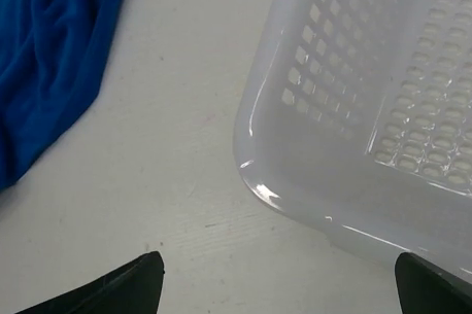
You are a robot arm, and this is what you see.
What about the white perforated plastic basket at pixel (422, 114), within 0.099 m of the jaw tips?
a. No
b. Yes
a. No
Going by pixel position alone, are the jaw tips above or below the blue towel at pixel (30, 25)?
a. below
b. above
a. below
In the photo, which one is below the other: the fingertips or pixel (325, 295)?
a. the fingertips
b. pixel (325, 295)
b. pixel (325, 295)
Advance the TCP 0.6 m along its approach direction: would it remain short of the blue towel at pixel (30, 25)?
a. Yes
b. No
b. No
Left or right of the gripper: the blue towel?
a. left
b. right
a. left
